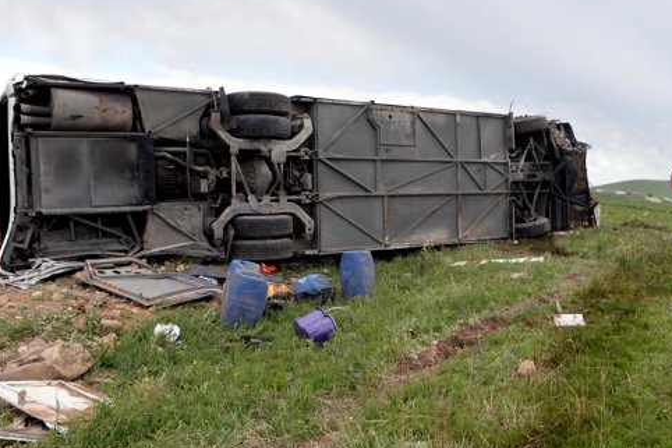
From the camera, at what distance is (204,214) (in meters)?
8.61

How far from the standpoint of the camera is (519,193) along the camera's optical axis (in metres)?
11.9

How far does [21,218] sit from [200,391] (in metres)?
4.69

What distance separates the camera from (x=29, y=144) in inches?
301

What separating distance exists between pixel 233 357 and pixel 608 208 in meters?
19.4

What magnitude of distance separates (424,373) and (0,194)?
22.6 feet

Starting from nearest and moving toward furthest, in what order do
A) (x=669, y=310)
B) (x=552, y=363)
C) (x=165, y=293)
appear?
(x=552, y=363), (x=669, y=310), (x=165, y=293)

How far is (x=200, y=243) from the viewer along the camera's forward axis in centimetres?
851

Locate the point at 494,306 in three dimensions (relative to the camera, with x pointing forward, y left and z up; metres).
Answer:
(6.31, -1.77, -0.92)

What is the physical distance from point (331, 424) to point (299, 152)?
5.81m

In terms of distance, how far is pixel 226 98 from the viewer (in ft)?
28.1

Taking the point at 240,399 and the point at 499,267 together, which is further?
the point at 499,267

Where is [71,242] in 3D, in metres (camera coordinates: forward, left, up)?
(7.98, 3.53, -0.24)

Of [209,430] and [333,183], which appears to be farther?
[333,183]

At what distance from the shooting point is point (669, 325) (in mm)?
5175

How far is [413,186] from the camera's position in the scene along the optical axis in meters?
10.3

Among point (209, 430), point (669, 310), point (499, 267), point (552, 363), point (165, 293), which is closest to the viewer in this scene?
point (209, 430)

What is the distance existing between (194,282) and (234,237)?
4.56 feet

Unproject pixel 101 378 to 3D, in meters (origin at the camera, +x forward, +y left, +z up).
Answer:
(4.76, 1.88, -1.24)

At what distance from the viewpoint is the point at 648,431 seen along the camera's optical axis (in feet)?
10.8

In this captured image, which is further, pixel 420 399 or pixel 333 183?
pixel 333 183

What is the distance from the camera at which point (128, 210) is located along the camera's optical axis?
26.5 feet

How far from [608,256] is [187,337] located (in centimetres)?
698
